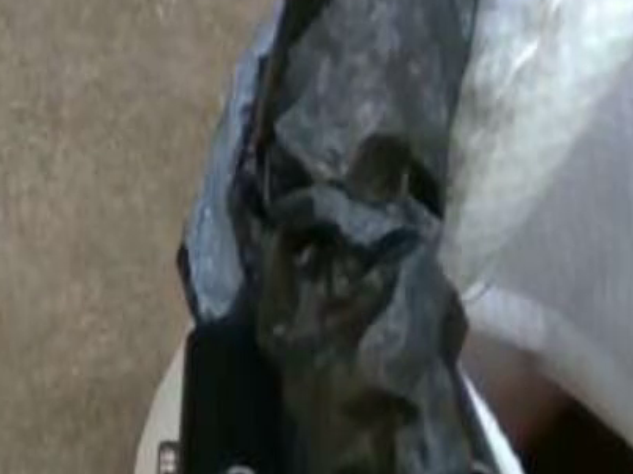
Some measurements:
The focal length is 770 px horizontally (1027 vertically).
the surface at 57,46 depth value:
43.9 centimeters
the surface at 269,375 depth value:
10.6 centimeters
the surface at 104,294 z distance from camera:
39.3 centimeters
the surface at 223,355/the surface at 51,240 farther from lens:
the surface at 51,240
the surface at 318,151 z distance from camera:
11.0 centimeters
